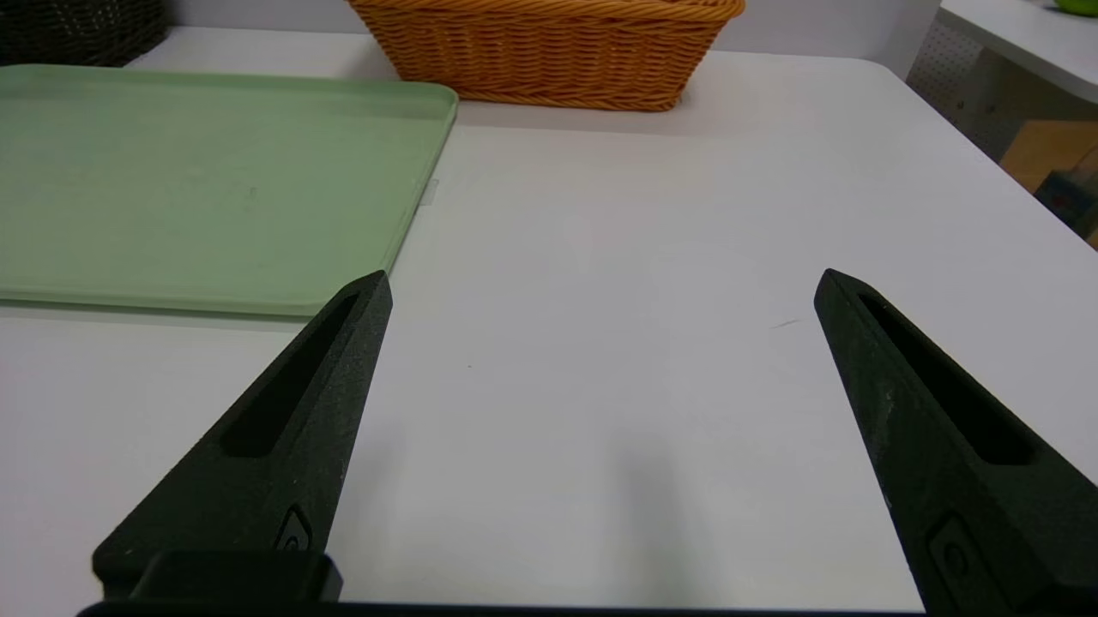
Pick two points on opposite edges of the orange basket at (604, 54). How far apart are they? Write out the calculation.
Physical size ≈ 24.0 cm
Opposite edges: (387, 55), (703, 55)
Apparent size = 703 − 387 = 316 px
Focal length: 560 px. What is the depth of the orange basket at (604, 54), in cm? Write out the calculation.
Depth = focal length × physical size / apparent size = 560 × 24.0 / 316 = 42.5 cm
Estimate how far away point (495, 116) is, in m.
0.433
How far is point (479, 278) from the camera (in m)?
0.289
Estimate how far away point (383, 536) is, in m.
0.189
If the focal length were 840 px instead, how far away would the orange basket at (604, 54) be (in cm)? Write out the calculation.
Depth = focal length × physical size / apparent size = 840 × 24.0 / 316 = 63.8 cm
